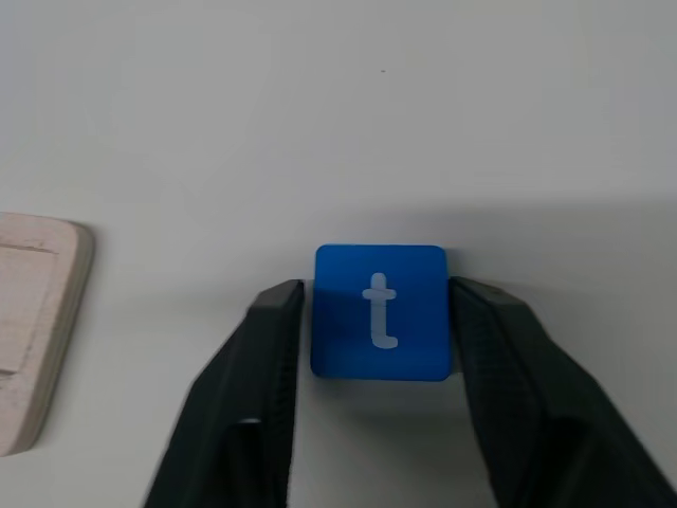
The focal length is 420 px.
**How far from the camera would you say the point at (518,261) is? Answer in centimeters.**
11.1 cm

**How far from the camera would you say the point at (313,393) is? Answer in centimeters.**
10.1 cm

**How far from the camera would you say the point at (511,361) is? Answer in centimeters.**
6.7 cm

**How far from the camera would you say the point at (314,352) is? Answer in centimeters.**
9.5 cm

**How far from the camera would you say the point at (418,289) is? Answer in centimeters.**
9.7 cm

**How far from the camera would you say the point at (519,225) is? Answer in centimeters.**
11.4 cm

